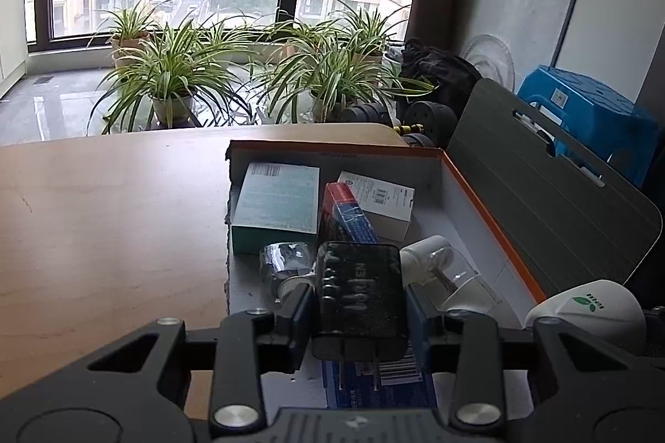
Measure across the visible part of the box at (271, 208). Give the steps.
Real size ~ 7.0 cm
Endpoints: (235, 207), (317, 211)
Apparent size = sqrt((317 - 235)**2 + (211 - 207)**2) = 82 px
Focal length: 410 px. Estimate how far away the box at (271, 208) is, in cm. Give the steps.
Distance from the camera = focal length * real size / apparent size = 410 * 7.0 / 82 = 35.0 cm
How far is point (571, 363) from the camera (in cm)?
7.2
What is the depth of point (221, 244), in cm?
34.0
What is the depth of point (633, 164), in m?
0.818
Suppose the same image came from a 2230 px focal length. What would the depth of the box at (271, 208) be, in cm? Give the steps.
Distance from the camera = focal length * real size / apparent size = 2230 * 7.0 / 82 = 190.4 cm
